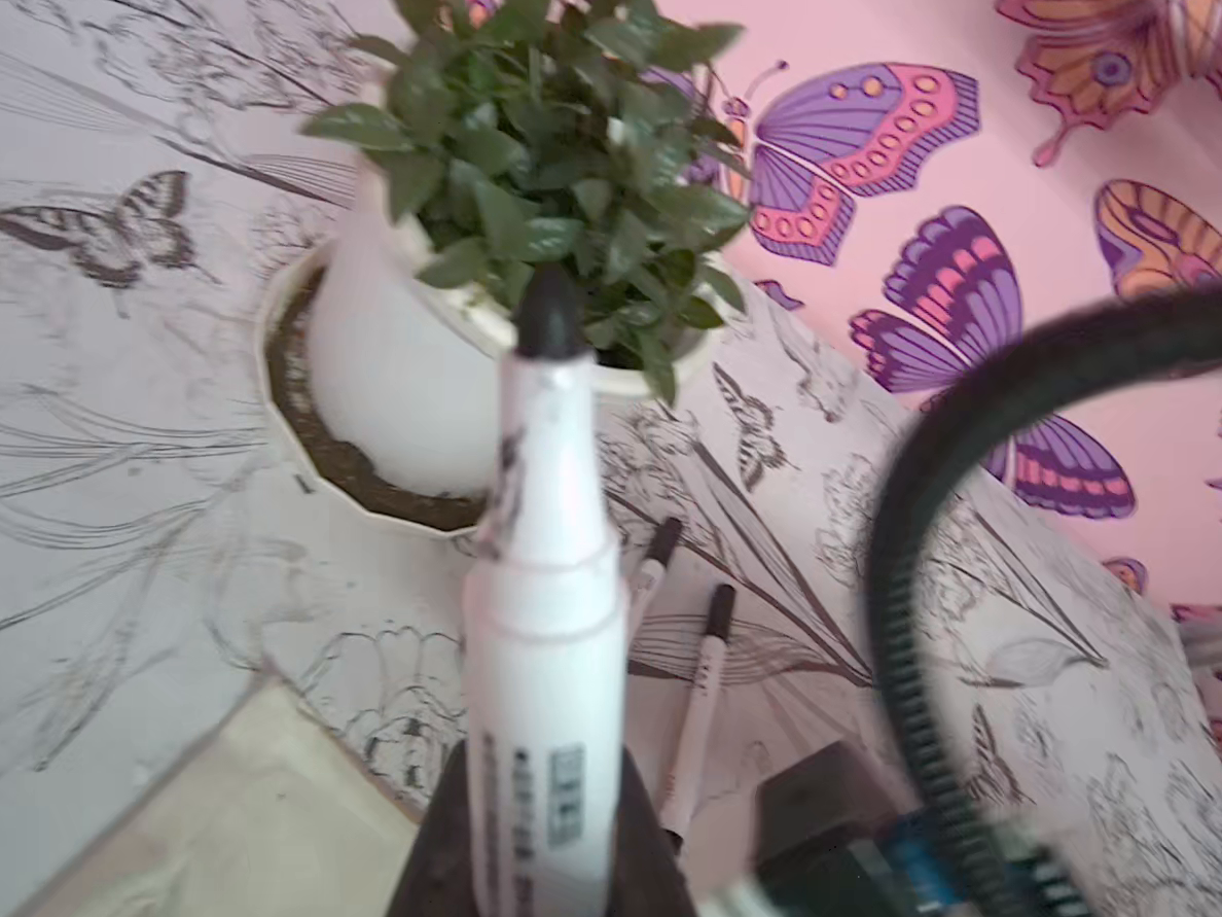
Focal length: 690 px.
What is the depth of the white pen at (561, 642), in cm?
5.6
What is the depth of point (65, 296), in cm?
29.8
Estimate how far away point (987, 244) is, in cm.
54.8
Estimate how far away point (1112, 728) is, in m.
0.575
